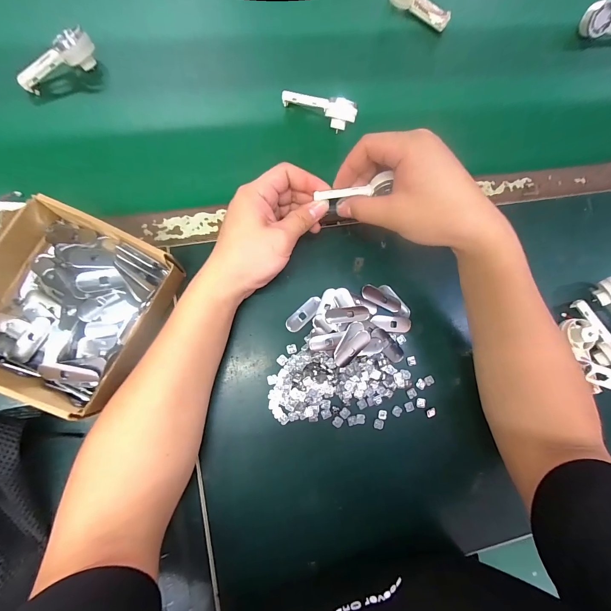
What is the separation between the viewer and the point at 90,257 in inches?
12.44

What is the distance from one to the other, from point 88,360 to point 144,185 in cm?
57.4

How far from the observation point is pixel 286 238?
288 millimetres

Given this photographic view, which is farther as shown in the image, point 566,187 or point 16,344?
point 566,187

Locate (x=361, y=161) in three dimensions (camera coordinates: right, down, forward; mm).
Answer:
(52, -130, 281)

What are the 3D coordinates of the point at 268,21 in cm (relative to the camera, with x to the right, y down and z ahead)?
(-6.2, -49.6, 56.1)

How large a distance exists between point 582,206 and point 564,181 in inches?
1.69

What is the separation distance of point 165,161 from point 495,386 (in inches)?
31.60

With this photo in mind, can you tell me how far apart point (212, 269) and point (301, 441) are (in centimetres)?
20.4

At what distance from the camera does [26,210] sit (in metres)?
0.302

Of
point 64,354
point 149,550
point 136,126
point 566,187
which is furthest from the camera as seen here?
point 136,126

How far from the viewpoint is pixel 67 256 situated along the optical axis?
1.041ft

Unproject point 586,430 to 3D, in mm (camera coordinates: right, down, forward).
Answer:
(250, 111, 257)

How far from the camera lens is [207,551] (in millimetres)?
304

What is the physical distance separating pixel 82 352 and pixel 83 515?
0.465 ft

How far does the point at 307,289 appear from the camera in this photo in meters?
0.357

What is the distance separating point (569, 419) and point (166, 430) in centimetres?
35.0

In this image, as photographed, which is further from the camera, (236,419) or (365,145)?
(236,419)

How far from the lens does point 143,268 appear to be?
314 millimetres

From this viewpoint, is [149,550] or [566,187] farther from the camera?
[566,187]

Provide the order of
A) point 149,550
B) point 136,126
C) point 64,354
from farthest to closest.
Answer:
point 136,126, point 64,354, point 149,550

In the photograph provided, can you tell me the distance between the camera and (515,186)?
39.9 centimetres

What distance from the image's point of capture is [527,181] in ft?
1.310
